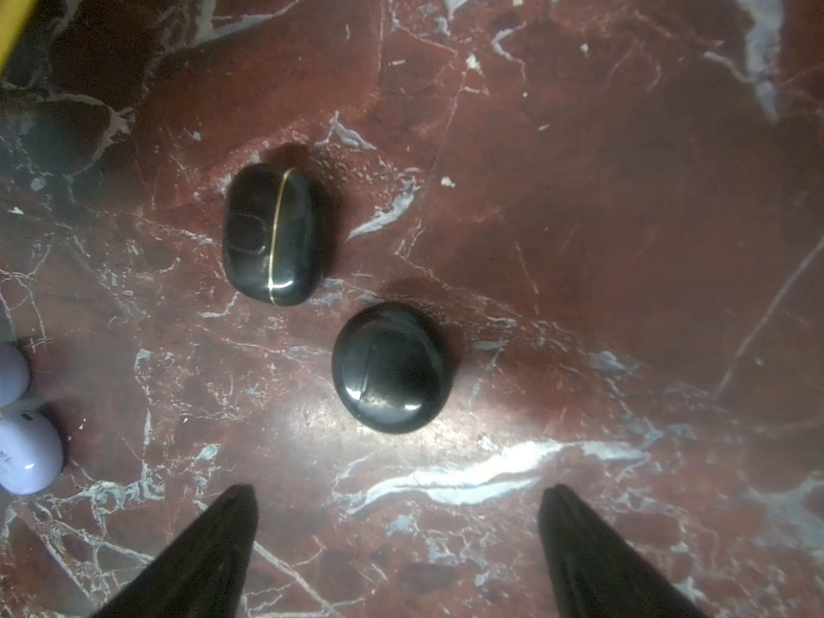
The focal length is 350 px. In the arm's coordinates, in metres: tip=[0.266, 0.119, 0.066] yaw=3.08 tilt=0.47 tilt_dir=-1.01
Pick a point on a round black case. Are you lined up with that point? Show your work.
Round black case: at (391, 366)
Spot straight below the gripper: (434, 418)
Error right in the image ≈ -0.014 m
Error up in the image ≈ 0.025 m
Image right, in the arm's axes = (cos(yaw), sin(yaw)) = (cos(3.08), sin(3.08)) = (-0.998, 0.062)
Image up, in the arm's axes = (-sin(yaw), cos(yaw)) = (-0.062, -0.998)
Move = error right · image right + error up · image up = -0.014 · (-0.998, 0.062) + 0.025 · (-0.062, -0.998) = (0.012, -0.026) m
Target = tip + move = (0.266, 0.119) + (0.012, -0.026) = (0.278, 0.093) m
Length of the move = √(0.012² + (-0.026)²) = 0.029 m
Lined up (within 0.02 m)? 0.029 ≥ 0.02, so no
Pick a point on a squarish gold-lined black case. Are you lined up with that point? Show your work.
Squarish gold-lined black case: at (276, 236)
Spot straight below the gripper: (434, 418)
Error right in the image ≈ -0.060 m
Error up in the image ≈ 0.071 m
Image right, in the arm's axes = (cos(yaw), sin(yaw)) = (cos(3.08), sin(3.08)) = (-0.998, 0.062)
Image up, in the arm's axes = (-sin(yaw), cos(yaw)) = (-0.062, -0.998)
Move = error right · image right + error up · image up = -0.060 · (-0.998, 0.062) + 0.071 · (-0.062, -0.998) = (0.055, -0.075) m
Target = tip + move = (0.266, 0.119) + (0.055, -0.075) = (0.321, 0.044) m
Length of the move = √(0.055² + (-0.075)²) = 0.093 m
Lined up (within 0.02 m)? 0.093 ≥ 0.02, so no
